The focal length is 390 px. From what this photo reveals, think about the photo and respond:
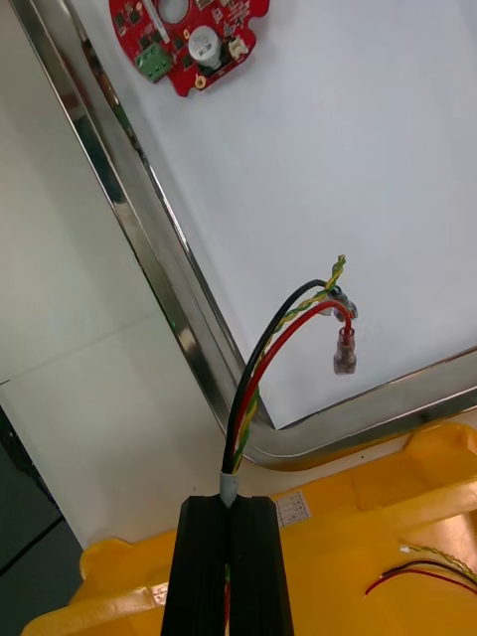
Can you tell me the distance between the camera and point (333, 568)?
0.271 metres

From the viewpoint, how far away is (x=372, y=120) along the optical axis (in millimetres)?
217

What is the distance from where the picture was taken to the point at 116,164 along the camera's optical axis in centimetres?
21.0

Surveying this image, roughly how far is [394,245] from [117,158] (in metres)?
0.163

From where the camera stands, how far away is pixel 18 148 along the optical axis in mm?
239

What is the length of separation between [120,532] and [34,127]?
0.920 ft

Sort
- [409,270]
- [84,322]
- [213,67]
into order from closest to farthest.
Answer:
[213,67] → [409,270] → [84,322]

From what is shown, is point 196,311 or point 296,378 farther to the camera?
point 296,378

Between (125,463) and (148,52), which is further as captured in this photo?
(125,463)

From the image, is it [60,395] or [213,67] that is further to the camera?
[60,395]

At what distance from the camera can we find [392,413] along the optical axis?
0.221 meters

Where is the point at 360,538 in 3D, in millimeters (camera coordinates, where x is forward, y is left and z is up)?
(193, -65, -110)

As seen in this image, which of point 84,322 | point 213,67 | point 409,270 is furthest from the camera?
point 84,322

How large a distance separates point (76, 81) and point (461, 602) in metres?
0.405

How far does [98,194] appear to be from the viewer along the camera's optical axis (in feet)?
0.789

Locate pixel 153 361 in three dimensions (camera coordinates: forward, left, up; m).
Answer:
(0.258, 0.050, -0.029)

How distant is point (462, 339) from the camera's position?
23.4 centimetres

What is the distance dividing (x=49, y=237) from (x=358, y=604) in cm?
32.9

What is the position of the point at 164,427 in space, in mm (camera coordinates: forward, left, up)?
(266, 45, -75)

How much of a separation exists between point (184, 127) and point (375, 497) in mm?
231

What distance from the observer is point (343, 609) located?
276 millimetres

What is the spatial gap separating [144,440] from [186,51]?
0.241 m

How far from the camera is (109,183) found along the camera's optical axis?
207mm
